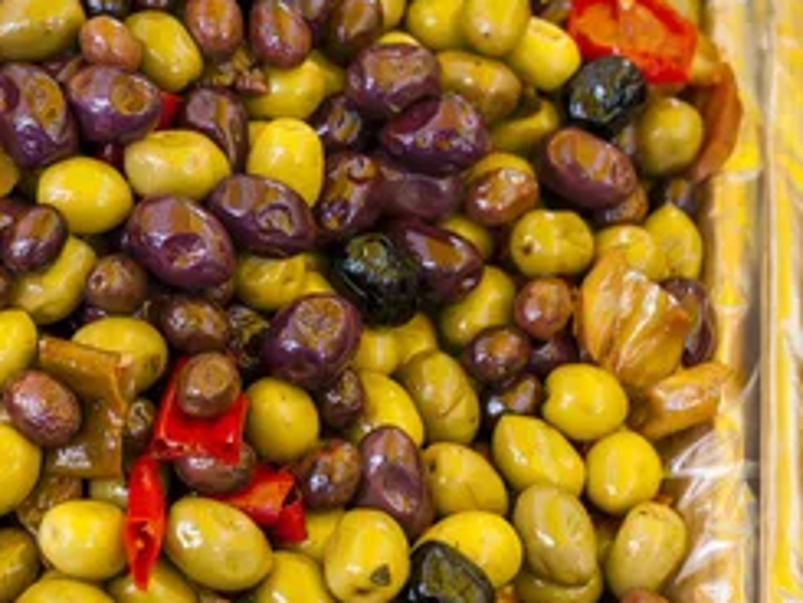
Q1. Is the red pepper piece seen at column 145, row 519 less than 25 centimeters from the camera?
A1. No.

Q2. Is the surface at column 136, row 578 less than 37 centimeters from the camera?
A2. No.

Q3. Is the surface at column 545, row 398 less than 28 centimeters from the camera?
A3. No.

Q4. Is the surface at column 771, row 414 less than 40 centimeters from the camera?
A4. No.

